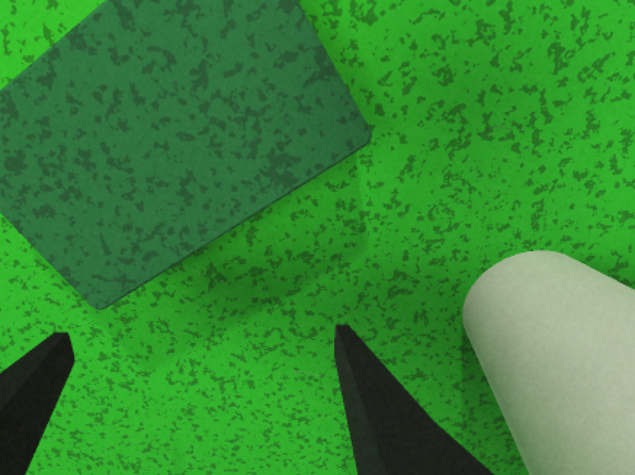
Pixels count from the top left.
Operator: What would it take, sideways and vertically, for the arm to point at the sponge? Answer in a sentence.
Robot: Go 1.3 cm left and 4.8 cm up.
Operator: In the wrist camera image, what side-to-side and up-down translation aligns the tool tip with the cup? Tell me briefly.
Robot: About 9.9 cm right and 0.7 cm down.
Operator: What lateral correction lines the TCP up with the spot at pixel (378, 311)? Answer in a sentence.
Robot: It comes to 6.5 cm right.
